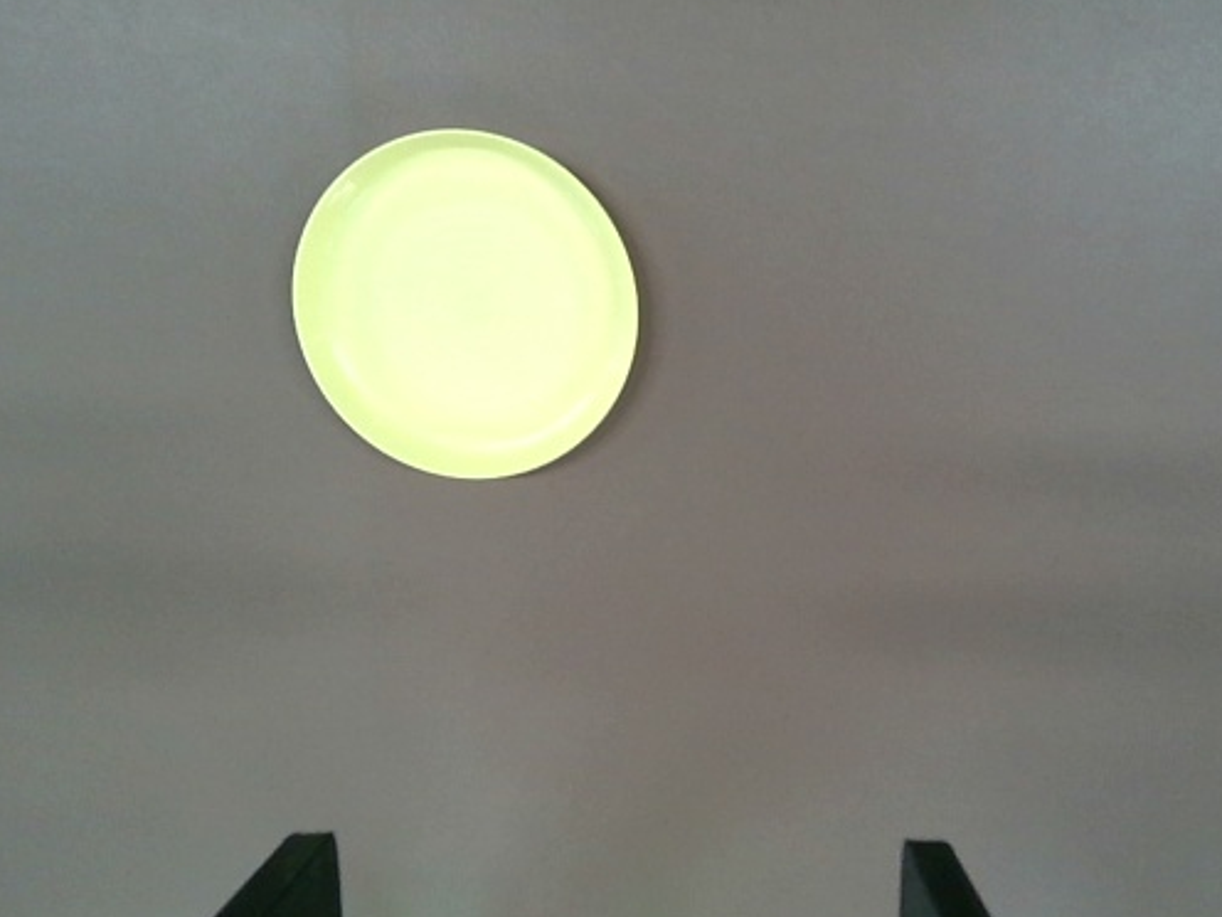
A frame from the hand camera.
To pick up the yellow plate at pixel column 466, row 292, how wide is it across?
It's about 7.3 in across.
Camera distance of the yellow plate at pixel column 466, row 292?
It's 20.6 in away.
